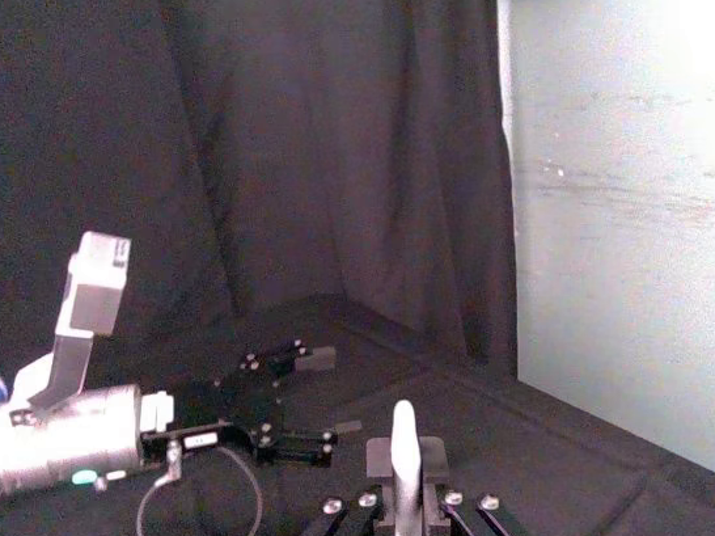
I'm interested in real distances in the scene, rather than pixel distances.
point-to-point distance the point at (324,79)–the point at (324,378): 444 mm
real distance the point at (596,58) to the point at (414,160): 302 mm
the point at (596,58) vs the point at (414,160) farther: The point at (414,160)
